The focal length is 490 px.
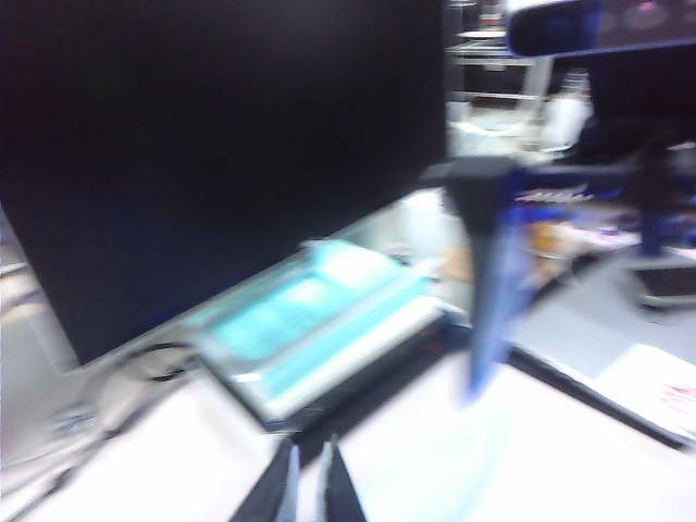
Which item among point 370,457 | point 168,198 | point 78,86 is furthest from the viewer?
point 370,457

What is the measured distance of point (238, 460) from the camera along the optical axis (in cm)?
54.6

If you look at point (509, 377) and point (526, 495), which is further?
point (509, 377)

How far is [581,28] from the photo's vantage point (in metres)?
0.129

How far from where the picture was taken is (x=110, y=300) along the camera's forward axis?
16.98 inches

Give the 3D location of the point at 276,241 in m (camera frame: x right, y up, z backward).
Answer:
(-0.087, 0.022, -0.534)

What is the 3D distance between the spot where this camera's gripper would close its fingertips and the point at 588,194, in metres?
0.139

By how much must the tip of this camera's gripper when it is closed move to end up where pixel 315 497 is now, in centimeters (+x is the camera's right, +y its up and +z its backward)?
(-3.2, -19.6, -39.8)

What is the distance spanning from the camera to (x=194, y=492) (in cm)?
51.7

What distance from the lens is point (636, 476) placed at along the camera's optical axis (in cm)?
46.9

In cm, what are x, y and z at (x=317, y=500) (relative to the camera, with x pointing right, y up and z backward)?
(-4.0, -23.5, -48.8)

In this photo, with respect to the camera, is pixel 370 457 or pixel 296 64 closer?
pixel 296 64

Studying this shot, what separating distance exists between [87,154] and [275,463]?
37.0cm

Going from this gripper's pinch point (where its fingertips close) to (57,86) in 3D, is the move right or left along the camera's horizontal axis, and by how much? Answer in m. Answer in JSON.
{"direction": "left", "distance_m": 0.204}

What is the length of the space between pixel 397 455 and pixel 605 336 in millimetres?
300

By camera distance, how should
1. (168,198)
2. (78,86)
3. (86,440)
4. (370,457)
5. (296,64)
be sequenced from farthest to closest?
1. (86,440)
2. (370,457)
3. (296,64)
4. (168,198)
5. (78,86)

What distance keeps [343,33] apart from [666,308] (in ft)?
1.719

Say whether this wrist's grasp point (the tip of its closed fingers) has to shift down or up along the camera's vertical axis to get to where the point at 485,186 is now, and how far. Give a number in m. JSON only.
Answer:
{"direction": "up", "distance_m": 0.064}

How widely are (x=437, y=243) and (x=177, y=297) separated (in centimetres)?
42.6

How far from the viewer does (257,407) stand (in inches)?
21.26

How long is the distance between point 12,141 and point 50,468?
40.6 centimetres

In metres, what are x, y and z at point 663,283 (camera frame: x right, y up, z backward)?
(0.409, -0.028, -0.662)

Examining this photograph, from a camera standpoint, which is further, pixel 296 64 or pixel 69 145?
pixel 296 64

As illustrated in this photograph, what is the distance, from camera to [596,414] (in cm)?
53.7

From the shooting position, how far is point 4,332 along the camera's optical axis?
535mm

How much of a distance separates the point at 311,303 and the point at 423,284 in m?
0.148

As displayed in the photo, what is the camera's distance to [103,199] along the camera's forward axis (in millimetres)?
400
